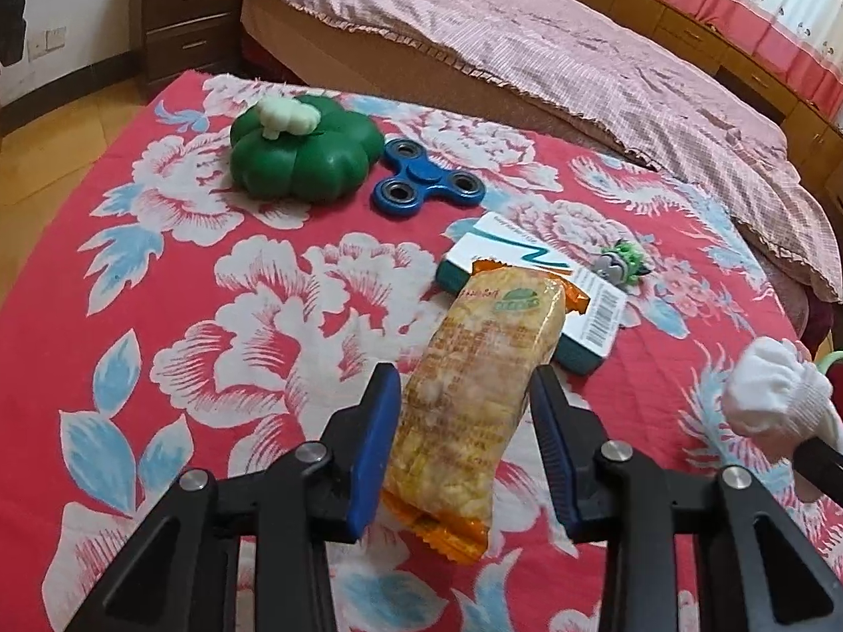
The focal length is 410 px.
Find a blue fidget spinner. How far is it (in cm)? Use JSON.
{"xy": [402, 195], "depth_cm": 22.8}
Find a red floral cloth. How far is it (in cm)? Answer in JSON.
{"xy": [177, 323], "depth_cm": 13.8}
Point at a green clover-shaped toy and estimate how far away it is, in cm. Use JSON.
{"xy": [288, 149], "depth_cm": 19.1}
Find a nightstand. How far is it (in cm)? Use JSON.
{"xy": [184, 12], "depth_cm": 90.5}
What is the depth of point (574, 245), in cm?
25.3
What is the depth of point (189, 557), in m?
0.043
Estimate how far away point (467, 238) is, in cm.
19.6
